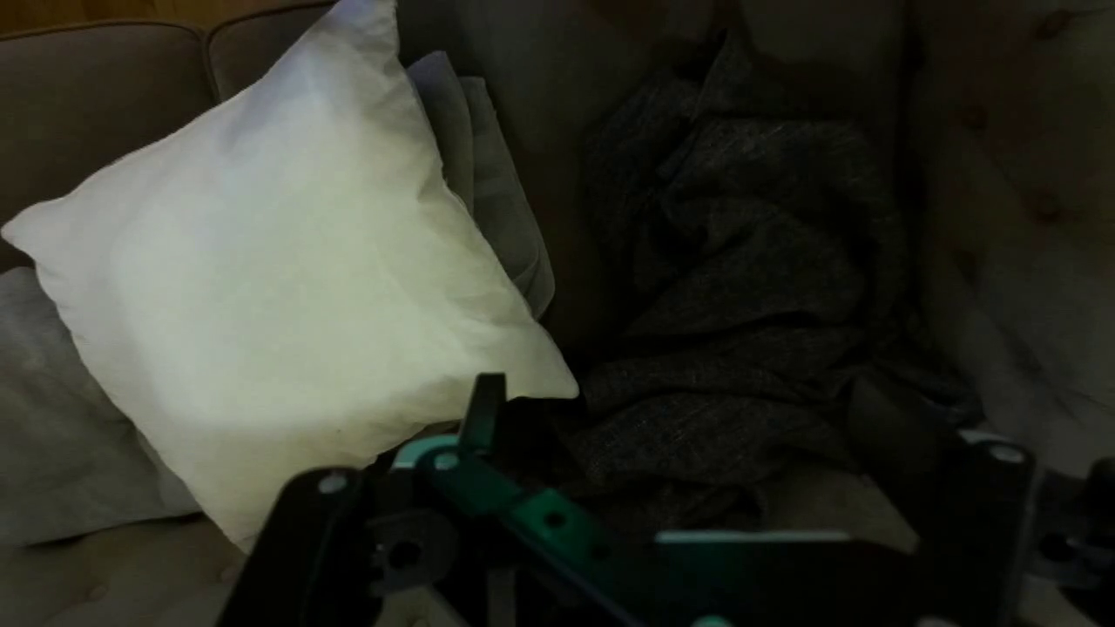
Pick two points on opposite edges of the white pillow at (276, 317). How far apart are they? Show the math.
True size ≈ 46.4 cm
Edge pixels: (127, 416), (512, 162)
Size in the image = sqrt((512 - 127)^2 + (416 - 162)^2) = 461 px
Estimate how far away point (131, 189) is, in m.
0.590
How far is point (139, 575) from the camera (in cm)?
69.6
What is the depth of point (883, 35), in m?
0.716
